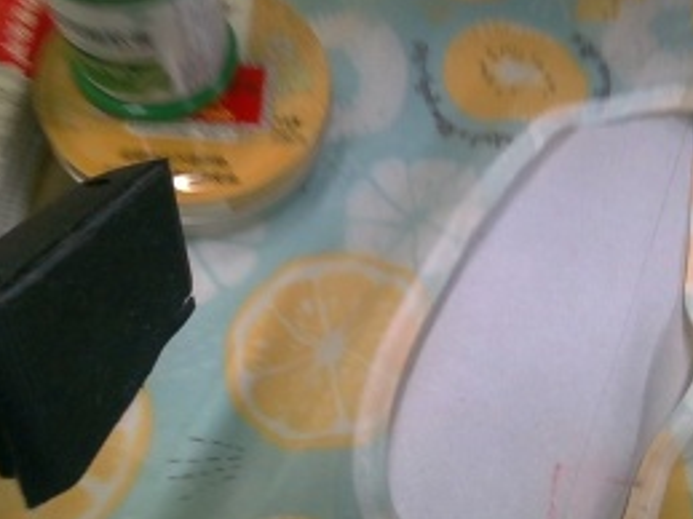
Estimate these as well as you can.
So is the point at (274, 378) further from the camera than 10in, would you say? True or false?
False.
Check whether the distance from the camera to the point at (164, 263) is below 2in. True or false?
False.
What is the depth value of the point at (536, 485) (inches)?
Roughly 5.5in.
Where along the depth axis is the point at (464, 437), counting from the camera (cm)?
Roughly 14.4cm.
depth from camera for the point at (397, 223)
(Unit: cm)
Roughly 16.2cm.
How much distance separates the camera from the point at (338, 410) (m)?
Roughly 0.138m.
